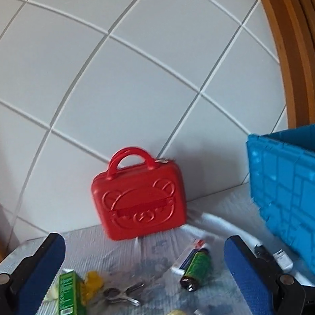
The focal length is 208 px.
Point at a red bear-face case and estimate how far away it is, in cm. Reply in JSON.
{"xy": [139, 199], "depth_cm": 62.9}
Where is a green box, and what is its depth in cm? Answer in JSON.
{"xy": [71, 298], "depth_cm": 40.5}
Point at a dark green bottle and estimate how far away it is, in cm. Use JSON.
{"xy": [195, 268], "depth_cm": 44.9}
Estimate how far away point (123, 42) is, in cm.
64.0
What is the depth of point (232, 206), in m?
0.73
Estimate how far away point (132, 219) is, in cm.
64.9
